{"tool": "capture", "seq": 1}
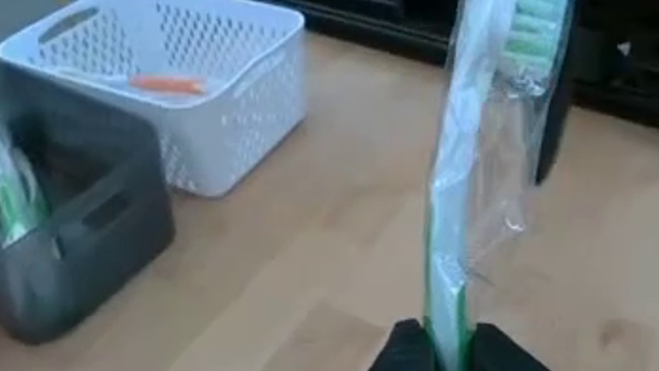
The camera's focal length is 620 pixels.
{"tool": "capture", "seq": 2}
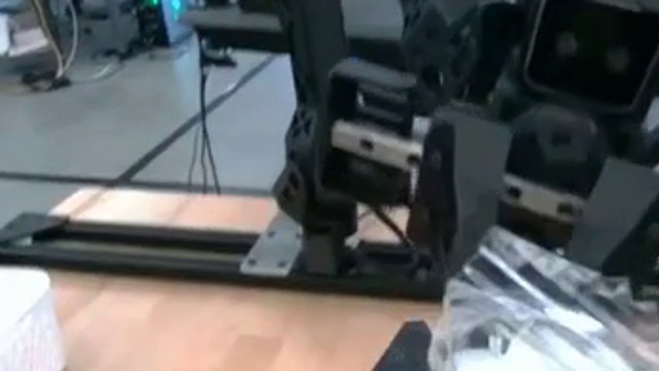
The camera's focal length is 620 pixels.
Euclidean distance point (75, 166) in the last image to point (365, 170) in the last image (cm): 305.3
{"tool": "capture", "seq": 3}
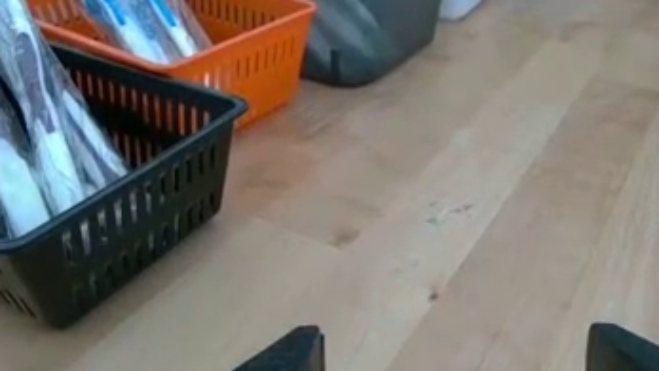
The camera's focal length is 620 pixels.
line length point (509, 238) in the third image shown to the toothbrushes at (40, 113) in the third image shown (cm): 20.9
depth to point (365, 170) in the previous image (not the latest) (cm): 25.7
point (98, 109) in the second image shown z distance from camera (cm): 378.4
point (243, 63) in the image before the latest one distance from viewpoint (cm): 440.4
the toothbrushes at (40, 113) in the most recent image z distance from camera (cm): 27.3
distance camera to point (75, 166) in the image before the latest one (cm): 305.9
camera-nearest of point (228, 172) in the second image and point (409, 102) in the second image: point (409, 102) in the second image
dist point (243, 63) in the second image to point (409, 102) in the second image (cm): 428.7
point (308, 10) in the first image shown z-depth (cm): 66.6
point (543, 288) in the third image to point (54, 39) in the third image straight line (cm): 25.9
